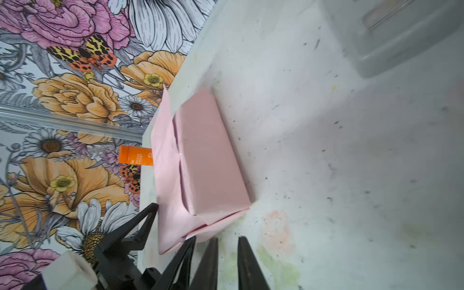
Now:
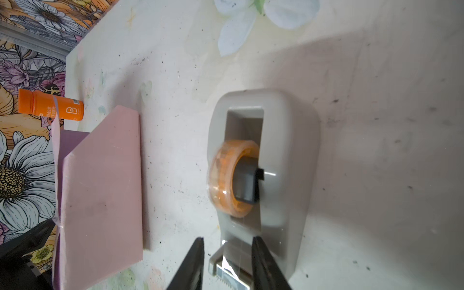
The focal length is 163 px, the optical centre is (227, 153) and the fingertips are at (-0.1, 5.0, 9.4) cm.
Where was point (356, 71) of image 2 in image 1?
out of view
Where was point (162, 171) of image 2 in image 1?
[248, 113]
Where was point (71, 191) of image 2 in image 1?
[184, 130]
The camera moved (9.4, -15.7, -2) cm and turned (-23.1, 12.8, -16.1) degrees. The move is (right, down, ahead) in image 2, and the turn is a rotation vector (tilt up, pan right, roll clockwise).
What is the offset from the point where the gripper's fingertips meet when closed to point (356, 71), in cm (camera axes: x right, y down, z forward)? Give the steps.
Match in image 1: out of view, so can't triangulate
Depth ≈ 9.5 cm
Right of the camera ≈ 7.5 cm
Down from the camera ≈ -4.5 cm
From the fingertips = (right, down, depth) − fingertips = (7.5, -4.5, 9.5) − (-0.1, 5.0, 9.4) = (7.6, -9.5, 0.1) cm
Between the fingers? no
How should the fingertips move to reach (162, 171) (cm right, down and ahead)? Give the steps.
Match in image 1: (248, 113)
Lens distortion: small
With the camera's turn undone = (248, 113) rotated by (23.1, -12.8, 16.1) degrees = (235, 37)
Shift in y = 37 − 171 = -134 px
Pixels from centre = 37 − 153 = -116 px
Depth = (focal length × move down − pixels from centre × move ahead) / shift = (163 × (-15.7) − (-116) × (-2)) / (-134) = (-2559.1 − 232) / (-134) = -2791.1 / (-134) = 20.8 cm
Right of the camera ≈ -8.3 cm
Down from the camera ≈ 2.1 cm
From the fingertips = (right, down, depth) − fingertips = (-8.3, 2.1, 20.8) − (-0.1, 5.0, 9.4) = (-8.2, -2.9, 11.4) cm
Between the fingers? no
